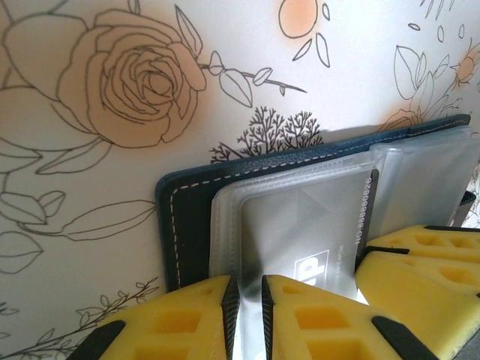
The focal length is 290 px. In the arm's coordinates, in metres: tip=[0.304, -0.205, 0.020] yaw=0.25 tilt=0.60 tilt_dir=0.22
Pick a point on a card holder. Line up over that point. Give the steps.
Card holder: pixel (185, 193)
Spot straight below the gripper: (248, 287)
Error right in the picture ≈ -0.016 m
Error up in the picture ≈ 0.038 m
Picture right, in the arm's axes = (cos(yaw), sin(yaw)) = (cos(0.25), sin(0.25)) = (0.969, 0.247)
Picture up, in the arm's axes = (-sin(yaw), cos(yaw)) = (-0.247, 0.969)
Move = error right × picture right + error up × picture up = -0.016 × (0.969, 0.247) + 0.038 × (-0.247, 0.969) = (-0.025, 0.033) m
New position = tip + move = (0.304, -0.205) + (-0.025, 0.033) = (0.279, -0.172) m
Distance to move = √((-0.025)² + 0.033²) = 0.041 m
Lined up before the move (within 0.02 m)? 0.041 ≥ 0.02, so no
